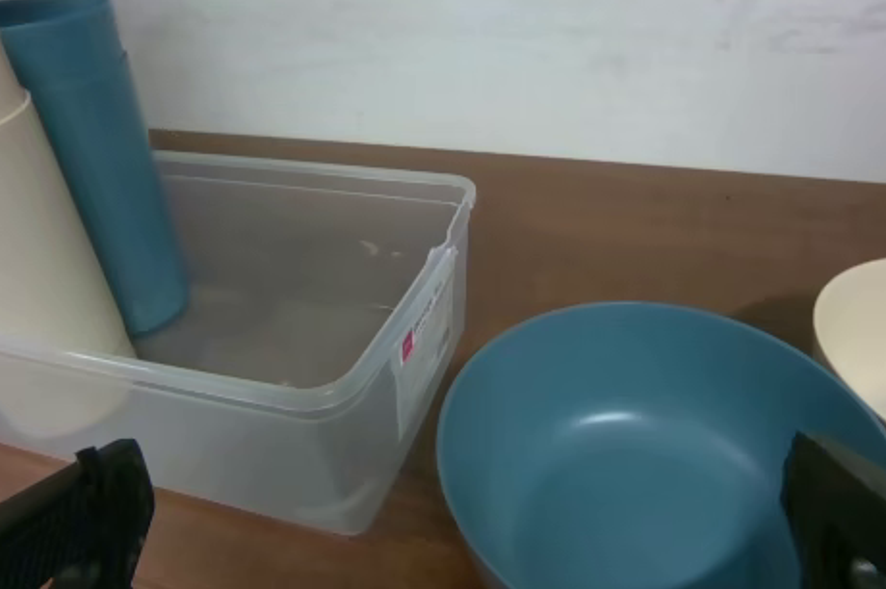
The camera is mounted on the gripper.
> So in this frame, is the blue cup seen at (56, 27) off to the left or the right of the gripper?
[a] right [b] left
[b] left
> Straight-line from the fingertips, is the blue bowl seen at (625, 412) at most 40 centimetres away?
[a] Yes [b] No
[a] Yes
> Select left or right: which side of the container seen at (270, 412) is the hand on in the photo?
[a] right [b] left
[a] right
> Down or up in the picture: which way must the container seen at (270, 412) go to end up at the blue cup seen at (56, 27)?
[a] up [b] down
[a] up
